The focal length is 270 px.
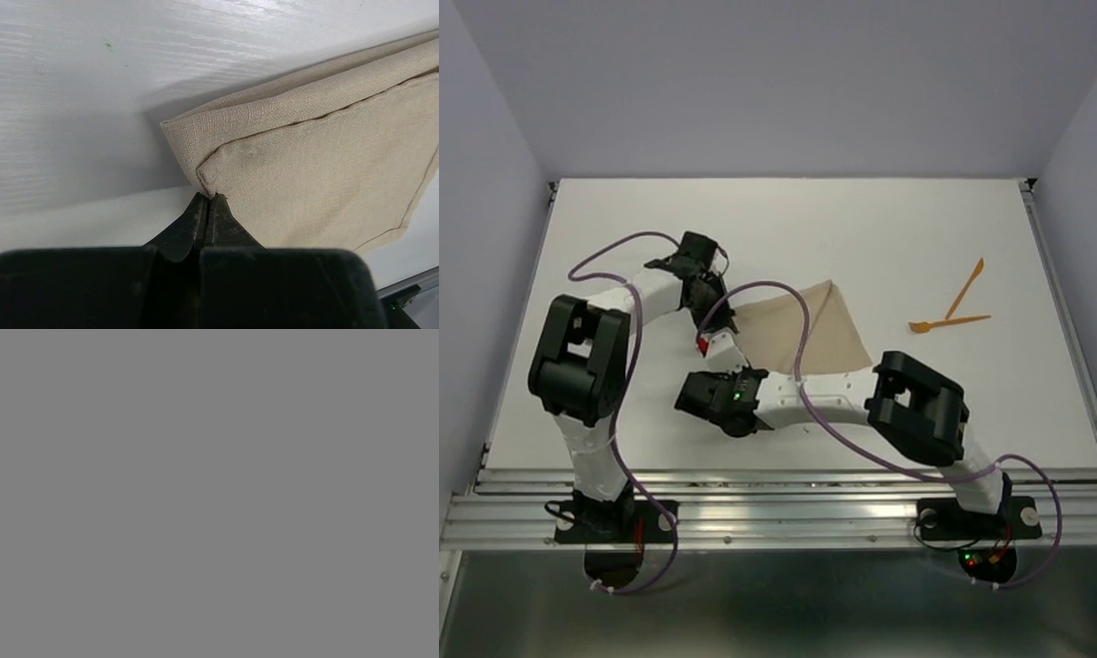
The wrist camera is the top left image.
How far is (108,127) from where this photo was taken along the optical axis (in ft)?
0.397

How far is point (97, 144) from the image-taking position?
0.123m

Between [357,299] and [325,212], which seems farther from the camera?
[325,212]

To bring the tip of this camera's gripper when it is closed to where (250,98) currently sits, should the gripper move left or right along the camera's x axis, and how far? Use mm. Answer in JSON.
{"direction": "right", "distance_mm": 21}

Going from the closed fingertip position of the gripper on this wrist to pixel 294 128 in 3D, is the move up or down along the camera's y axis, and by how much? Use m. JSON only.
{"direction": "up", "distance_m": 0.039}

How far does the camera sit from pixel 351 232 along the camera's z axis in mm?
275

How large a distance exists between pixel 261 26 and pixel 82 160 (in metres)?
0.103

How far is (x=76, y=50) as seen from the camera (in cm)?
10.0

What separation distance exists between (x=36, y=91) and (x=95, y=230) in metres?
0.080

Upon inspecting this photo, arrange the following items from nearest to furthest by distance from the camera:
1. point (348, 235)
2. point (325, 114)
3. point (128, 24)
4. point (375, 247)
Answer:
point (128, 24) < point (325, 114) < point (348, 235) < point (375, 247)

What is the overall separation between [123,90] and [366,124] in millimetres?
156

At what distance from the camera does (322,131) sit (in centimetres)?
16.8

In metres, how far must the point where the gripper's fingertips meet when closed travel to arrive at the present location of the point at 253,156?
0.034

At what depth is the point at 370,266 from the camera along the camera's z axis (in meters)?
0.370

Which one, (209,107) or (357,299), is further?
(209,107)

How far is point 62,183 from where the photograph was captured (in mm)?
127

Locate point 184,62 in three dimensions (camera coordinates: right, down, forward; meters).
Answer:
(-0.016, -0.047, 0.118)

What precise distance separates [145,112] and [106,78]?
22mm

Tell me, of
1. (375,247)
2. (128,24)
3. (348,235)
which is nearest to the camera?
(128,24)

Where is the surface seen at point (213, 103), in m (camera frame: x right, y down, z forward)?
(-0.004, -0.032, 0.132)

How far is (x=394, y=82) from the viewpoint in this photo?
16.7 cm

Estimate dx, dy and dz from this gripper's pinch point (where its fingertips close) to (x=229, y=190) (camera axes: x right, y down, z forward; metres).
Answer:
(0.011, -0.003, 0.016)

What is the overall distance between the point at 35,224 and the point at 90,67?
8.4 cm

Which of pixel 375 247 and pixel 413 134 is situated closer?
pixel 413 134

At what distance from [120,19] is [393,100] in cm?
17.2

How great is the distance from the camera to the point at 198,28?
112 mm

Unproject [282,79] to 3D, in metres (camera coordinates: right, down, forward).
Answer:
(0.032, -0.047, 0.141)
